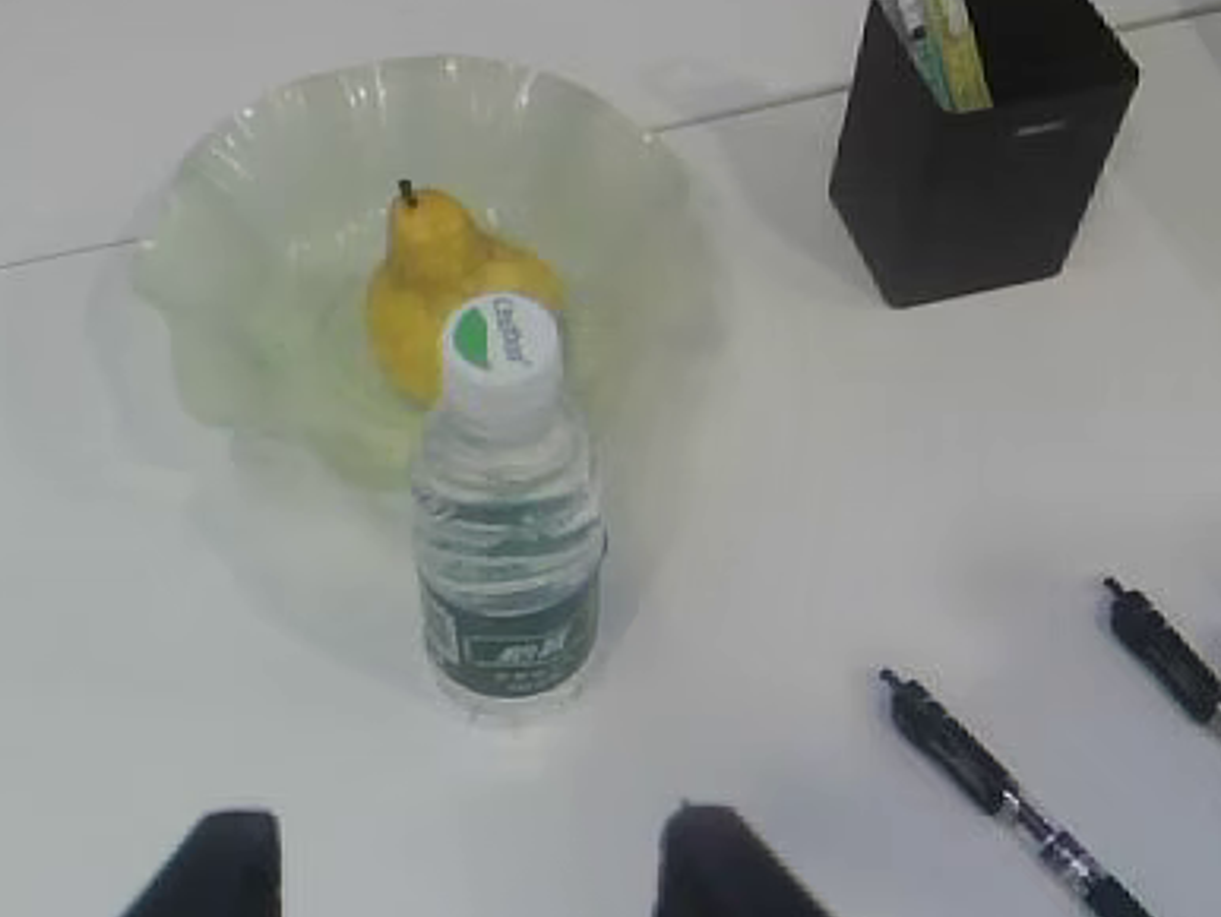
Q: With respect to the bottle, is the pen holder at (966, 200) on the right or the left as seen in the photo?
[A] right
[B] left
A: [A] right
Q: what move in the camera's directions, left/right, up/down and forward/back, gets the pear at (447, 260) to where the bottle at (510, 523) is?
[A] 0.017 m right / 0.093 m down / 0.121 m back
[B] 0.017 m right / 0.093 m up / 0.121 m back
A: [A] 0.017 m right / 0.093 m down / 0.121 m back
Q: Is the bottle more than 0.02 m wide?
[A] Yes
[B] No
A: [A] Yes
